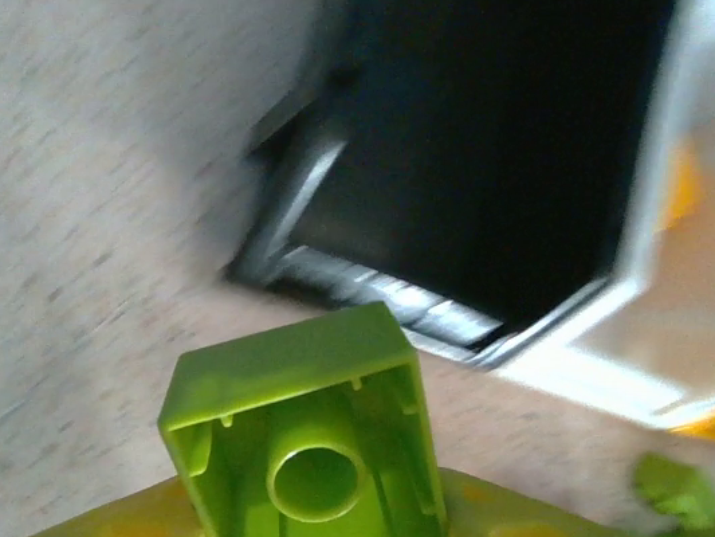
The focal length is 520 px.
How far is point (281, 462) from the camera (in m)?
0.078
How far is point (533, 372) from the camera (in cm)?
21.9
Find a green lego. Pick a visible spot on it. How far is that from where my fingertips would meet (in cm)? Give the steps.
Where the fingertips would meet: pixel (331, 495), depth ≈ 9.3 cm
Green lego: pixel (293, 426), depth ≈ 8.1 cm
Ahead = object depth − fingertip depth = 8.1 − 9.3 = -1.2 cm
Right of the fingertips ≈ -0.6 cm
Down from the fingertips ≈ -1.5 cm
Distance = √(ahead² + right² + down²) = √((-1.2)² + (-0.6)² + (-1.5)²) = 2.0 cm
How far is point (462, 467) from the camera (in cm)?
25.0
